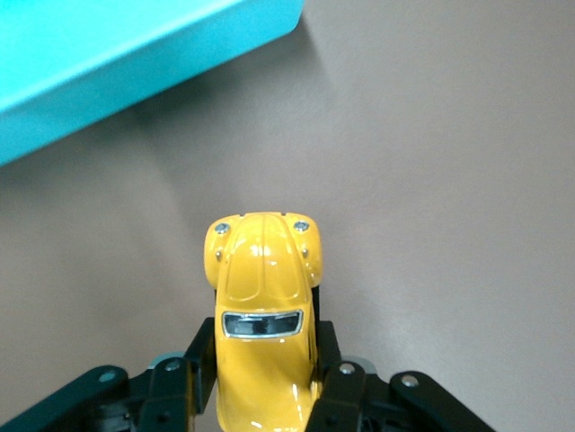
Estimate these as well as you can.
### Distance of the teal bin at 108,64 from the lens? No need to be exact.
approx. 17 cm

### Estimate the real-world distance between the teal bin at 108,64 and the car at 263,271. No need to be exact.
approx. 13 cm

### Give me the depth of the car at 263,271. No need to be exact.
approx. 13 cm

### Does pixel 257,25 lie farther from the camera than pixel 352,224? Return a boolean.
false

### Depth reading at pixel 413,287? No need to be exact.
approx. 30 cm

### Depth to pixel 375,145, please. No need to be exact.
approx. 28 cm

